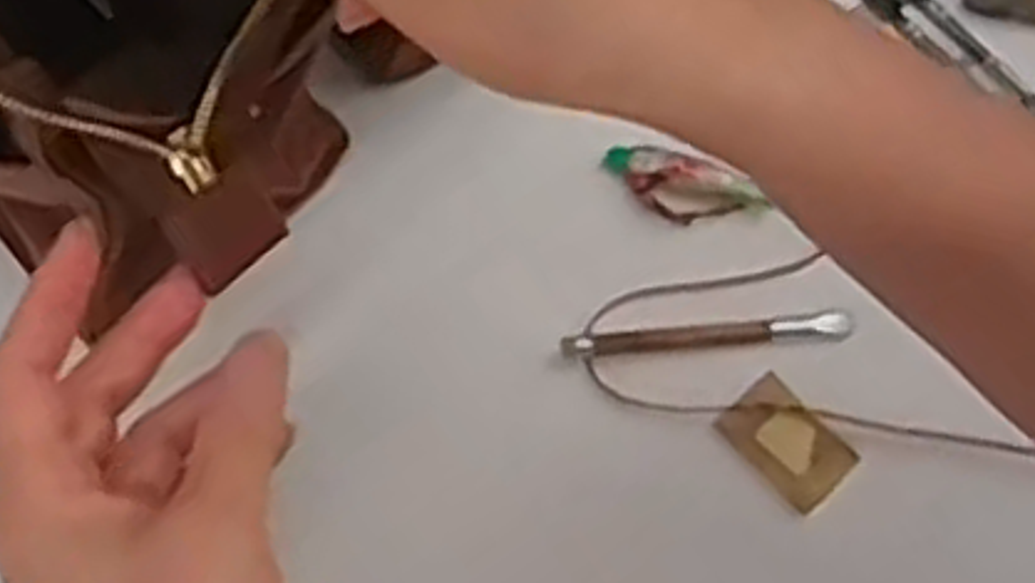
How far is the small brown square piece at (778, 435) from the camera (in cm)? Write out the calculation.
Opposite edges: (740, 397), (834, 491)
True span ≈ 4.9 cm
Span in the image = √((834 - 740)² + (491 - 397)²) = 133 px
Focal length ≈ 1570 px
Distance from the camera = focal length · true span / span in the image = 1570 · 4.9 / 133 = 57.8 cm
